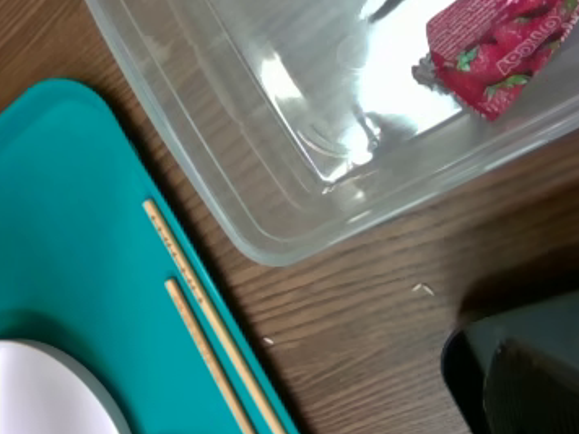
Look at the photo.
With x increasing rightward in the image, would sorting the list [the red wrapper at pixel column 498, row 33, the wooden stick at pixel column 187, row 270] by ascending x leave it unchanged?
no

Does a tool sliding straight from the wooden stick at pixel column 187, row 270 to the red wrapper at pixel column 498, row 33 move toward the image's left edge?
no

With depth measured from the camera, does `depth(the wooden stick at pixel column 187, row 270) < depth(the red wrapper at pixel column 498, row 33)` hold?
no

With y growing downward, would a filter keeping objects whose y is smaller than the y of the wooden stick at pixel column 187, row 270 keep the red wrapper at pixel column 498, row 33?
yes

